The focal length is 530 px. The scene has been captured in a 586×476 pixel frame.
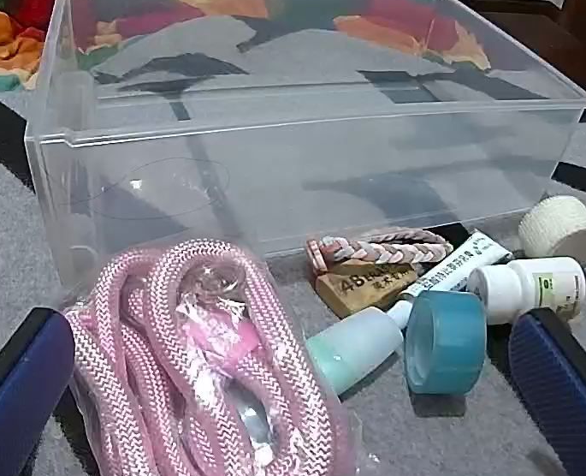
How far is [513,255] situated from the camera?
249mm

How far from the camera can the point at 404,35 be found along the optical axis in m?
0.344

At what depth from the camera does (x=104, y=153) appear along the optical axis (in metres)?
0.162

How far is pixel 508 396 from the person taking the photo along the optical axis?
0.623 feet

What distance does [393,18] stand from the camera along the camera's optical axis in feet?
1.086

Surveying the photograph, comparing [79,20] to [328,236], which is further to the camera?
[79,20]

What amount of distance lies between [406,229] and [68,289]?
6.12 inches

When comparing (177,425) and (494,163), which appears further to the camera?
(494,163)

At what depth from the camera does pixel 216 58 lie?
0.315 metres

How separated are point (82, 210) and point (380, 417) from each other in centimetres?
12.9

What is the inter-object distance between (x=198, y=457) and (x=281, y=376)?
0.036 metres

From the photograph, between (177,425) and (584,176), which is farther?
(584,176)

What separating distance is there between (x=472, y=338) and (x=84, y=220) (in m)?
0.141

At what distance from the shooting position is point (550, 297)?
19.8 centimetres

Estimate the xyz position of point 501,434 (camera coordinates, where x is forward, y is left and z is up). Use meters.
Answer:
(0.178, -0.077, -0.076)

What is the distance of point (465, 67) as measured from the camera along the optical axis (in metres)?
0.319

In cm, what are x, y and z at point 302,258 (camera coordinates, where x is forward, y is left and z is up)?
(23.3, -0.4, -0.9)
